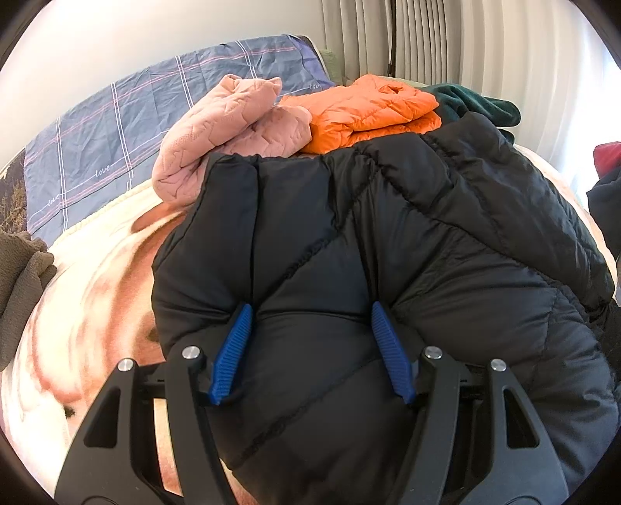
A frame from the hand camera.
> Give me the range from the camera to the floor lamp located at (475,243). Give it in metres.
No floor lamp in view
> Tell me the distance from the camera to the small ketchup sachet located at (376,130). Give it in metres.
No small ketchup sachet in view
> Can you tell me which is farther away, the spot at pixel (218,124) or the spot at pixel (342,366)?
The spot at pixel (218,124)
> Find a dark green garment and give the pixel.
(477,105)
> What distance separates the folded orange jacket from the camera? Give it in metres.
0.285 m
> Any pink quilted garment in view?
Yes
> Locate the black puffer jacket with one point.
(388,253)
